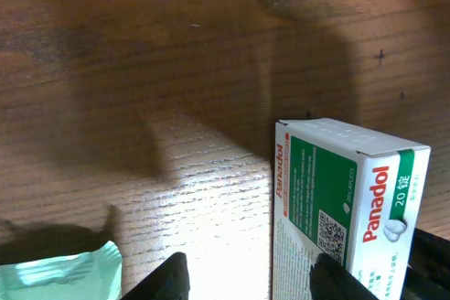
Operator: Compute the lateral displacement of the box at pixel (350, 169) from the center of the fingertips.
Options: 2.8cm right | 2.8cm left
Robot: 2.8cm right
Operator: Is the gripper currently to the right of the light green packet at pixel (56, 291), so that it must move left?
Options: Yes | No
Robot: Yes
